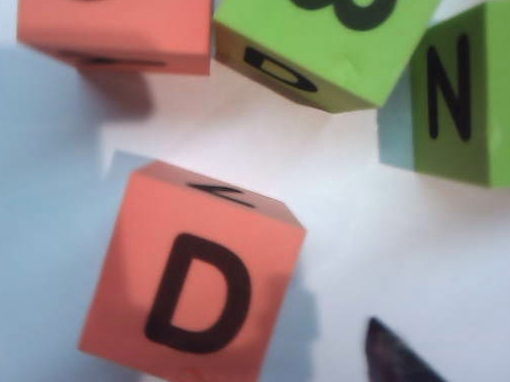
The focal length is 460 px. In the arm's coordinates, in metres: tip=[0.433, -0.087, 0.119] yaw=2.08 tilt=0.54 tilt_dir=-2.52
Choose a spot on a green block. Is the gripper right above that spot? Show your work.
Green block: at (322, 17)
Going straight down, the gripper lands at: (184, 294)
Error right in the picture ≈ 0.034 m
Error up in the picture ≈ 0.074 m
Picture right, in the arm's axes = (cos(yaw), sin(yaw)) = (cos(2.08), sin(2.08)) = (-0.487, 0.873)
Picture up, in the arm's axes = (-sin(yaw), cos(yaw)) = (-0.873, -0.487)
Move = error right × picture right + error up × picture up = 0.034 × (-0.487, 0.873) + 0.074 × (-0.873, -0.487) = (-0.081, -0.006) m
Goal = tip + move = (0.433, -0.087) + (-0.081, -0.006) = (0.352, -0.093) m
Length of the move = √((-0.081)² + (-0.006)²) = 0.081 m
Lined up (within 0.02 m)? 0.081 ≥ 0.02, so no
